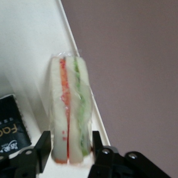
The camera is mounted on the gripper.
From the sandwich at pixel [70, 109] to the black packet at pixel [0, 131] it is 10.1 cm.
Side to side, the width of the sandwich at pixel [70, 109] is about 4.9 cm.
